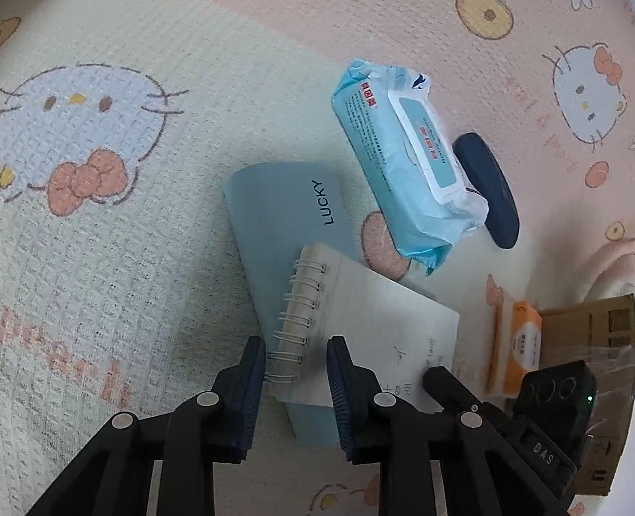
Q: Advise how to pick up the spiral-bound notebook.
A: Grip the cover and pages together and avoid pulling on the wire rings.
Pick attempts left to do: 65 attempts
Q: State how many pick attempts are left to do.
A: There are 65 attempts left to do.
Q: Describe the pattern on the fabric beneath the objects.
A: It has cartoon white cat faces with bows on a pale textured background.
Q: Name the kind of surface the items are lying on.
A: A pale, textured fabric cover
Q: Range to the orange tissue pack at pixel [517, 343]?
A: Relative to the camera, the orange tissue pack at pixel [517, 343] sits at a depth of 25.1 cm.
